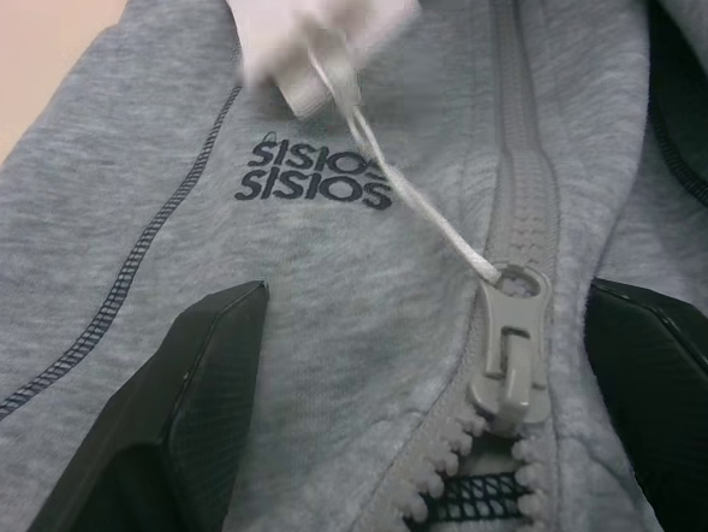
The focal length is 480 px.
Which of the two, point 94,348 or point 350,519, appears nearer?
point 350,519

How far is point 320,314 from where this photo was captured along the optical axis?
97 millimetres

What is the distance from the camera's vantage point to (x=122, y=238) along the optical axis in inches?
4.49

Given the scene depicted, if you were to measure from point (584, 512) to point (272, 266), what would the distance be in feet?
0.235

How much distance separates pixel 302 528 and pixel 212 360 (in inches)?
1.18

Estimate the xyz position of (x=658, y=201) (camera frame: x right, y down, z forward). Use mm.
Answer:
(70, -15, 106)

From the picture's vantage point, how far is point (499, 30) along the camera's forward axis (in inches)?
5.41

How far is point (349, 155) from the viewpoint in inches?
4.57

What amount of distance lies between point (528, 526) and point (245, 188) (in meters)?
0.088

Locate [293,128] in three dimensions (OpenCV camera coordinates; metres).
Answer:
(-0.015, -0.035, 0.122)

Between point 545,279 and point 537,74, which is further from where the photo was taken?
point 537,74

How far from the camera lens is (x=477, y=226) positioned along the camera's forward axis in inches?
3.88

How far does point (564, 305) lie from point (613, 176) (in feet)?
0.107

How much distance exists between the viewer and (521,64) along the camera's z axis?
12.9cm

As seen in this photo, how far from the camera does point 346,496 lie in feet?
0.241

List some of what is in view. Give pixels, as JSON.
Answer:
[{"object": "white string", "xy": [427, 210]}]

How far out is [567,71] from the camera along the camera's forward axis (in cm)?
11.7
